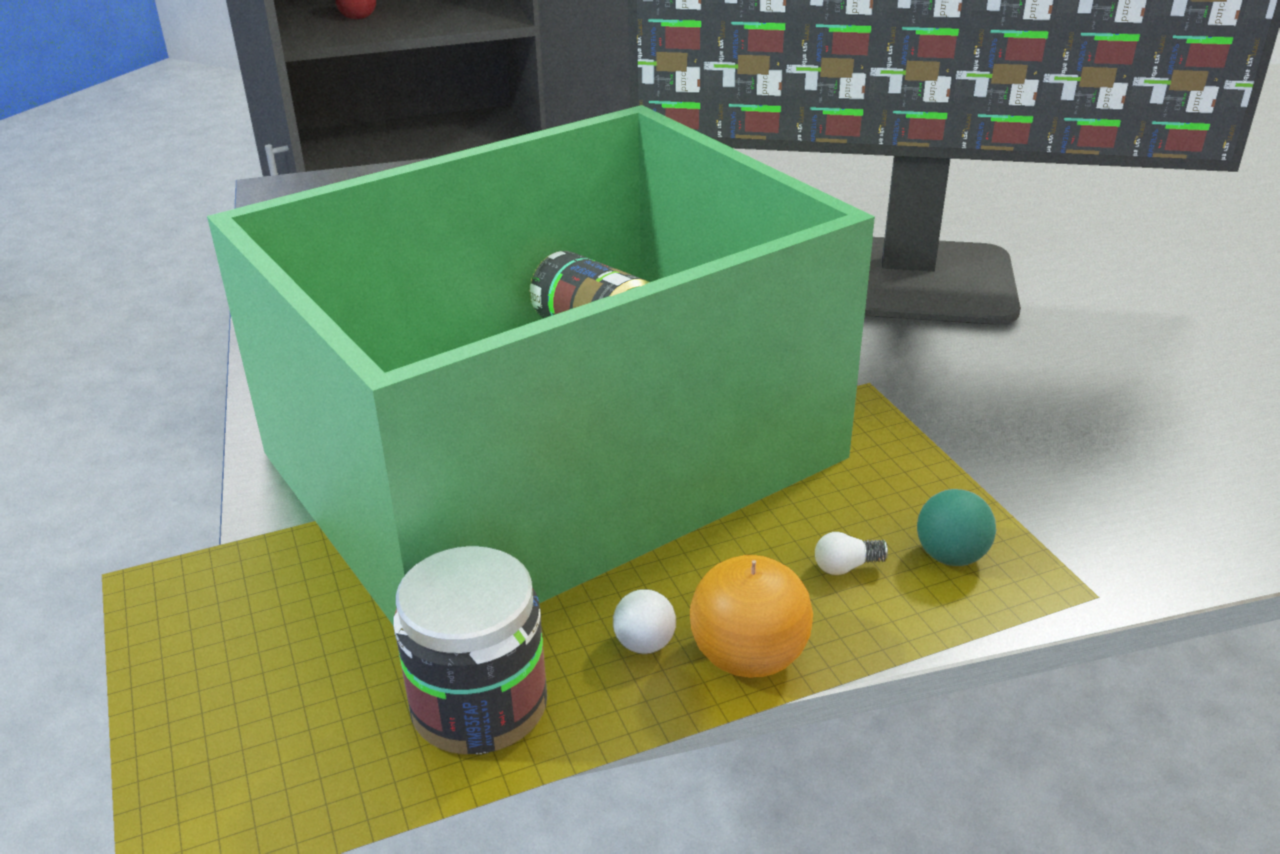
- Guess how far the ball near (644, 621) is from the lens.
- 784 millimeters.
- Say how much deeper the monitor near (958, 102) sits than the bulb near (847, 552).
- 280 millimeters.
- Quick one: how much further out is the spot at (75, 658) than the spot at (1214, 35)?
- 848 millimeters.
